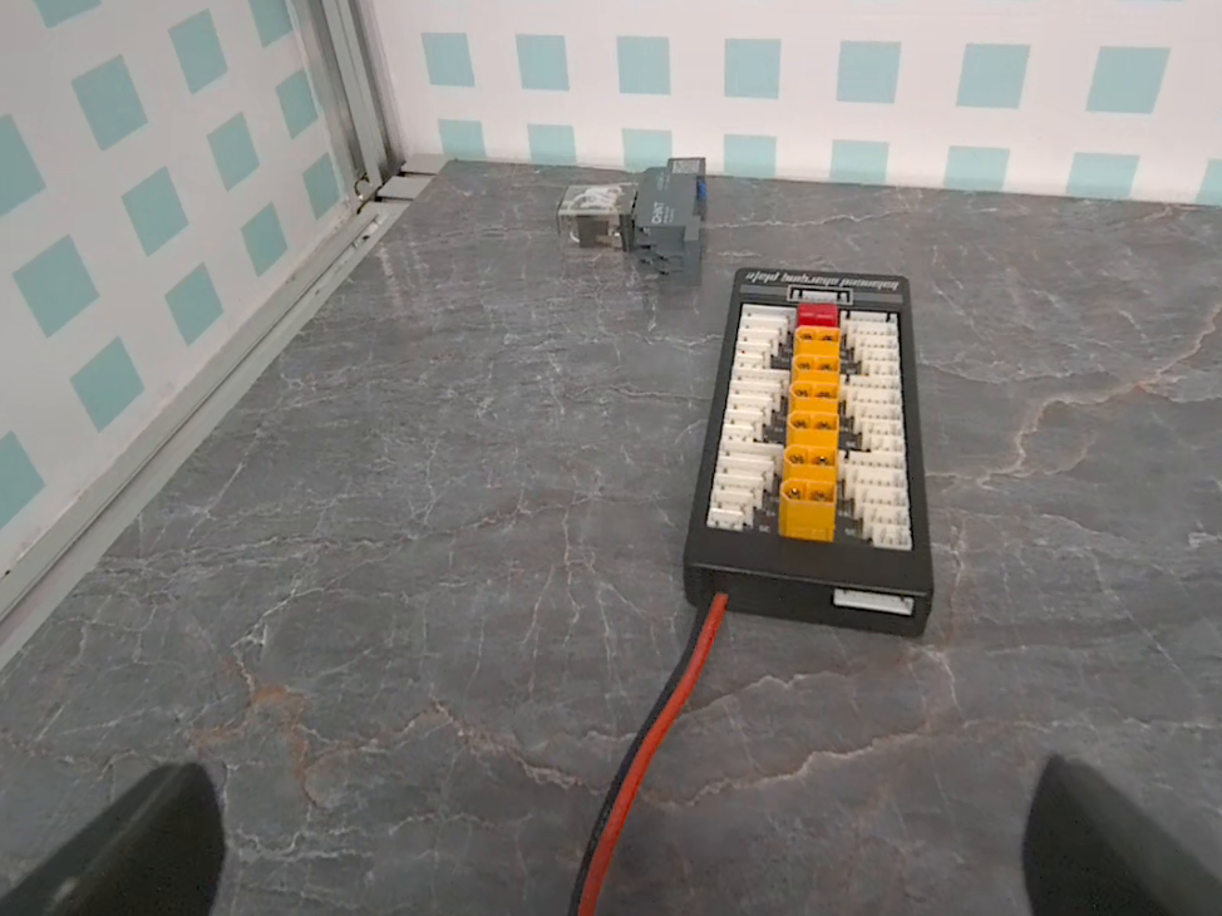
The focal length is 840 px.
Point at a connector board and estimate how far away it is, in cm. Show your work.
Pixel: (812, 471)
Edge pixels: (708, 430), (921, 458)
Apparent size = sqrt((921 - 708)**2 + (458 - 430)**2) = 215 px
Real size ~ 6.5 cm
Depth = focal length * real size / apparent size = 840 * 6.5 / 215 = 25.4 cm
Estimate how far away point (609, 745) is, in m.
0.216
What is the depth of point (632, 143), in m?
0.495
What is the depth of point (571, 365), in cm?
33.2
